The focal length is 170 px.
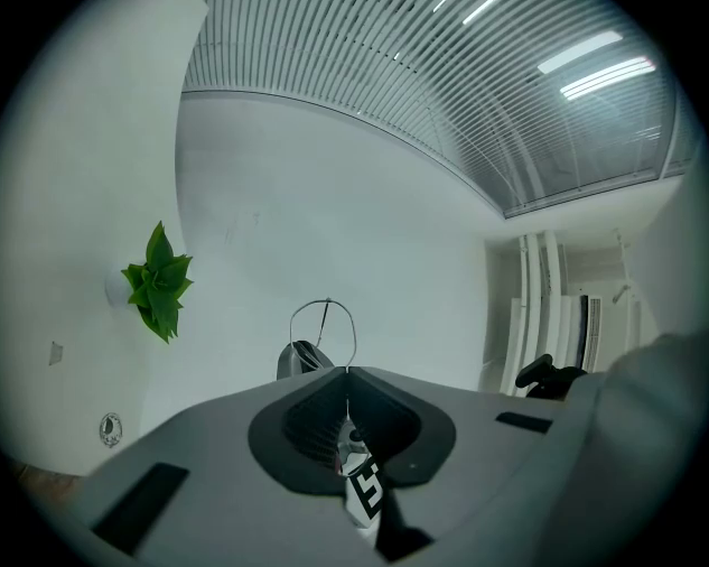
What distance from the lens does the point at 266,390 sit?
0.230 feet

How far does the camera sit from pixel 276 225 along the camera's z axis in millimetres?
561

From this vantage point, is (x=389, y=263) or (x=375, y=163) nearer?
(x=375, y=163)

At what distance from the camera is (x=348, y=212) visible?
0.688 metres

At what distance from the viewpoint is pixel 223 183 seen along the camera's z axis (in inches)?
18.61

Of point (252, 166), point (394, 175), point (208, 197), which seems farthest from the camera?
point (394, 175)

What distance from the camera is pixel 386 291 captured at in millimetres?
755

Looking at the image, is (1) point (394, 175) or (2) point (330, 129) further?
(1) point (394, 175)

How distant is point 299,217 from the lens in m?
0.599

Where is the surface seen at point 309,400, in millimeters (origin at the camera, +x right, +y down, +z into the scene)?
(-22, 57, 71)

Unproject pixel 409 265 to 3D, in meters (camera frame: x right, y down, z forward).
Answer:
(0.276, -0.093, 0.825)

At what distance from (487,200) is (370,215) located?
2.388 ft

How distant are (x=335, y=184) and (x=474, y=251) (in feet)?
3.789

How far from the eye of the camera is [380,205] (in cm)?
75.9

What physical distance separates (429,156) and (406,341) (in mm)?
835

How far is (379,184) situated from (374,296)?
507 millimetres

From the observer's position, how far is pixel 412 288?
82.9 centimetres

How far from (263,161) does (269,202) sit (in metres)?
0.183

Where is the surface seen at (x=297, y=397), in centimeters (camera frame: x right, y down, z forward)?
(-2.7, 5.3, 6.8)

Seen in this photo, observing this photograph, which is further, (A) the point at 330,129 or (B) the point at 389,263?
(B) the point at 389,263

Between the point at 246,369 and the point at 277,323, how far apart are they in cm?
19.7

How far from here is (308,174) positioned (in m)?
0.611

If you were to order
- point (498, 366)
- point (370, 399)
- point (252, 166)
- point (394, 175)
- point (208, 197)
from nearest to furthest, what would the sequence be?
point (370, 399) < point (208, 197) < point (252, 166) < point (394, 175) < point (498, 366)
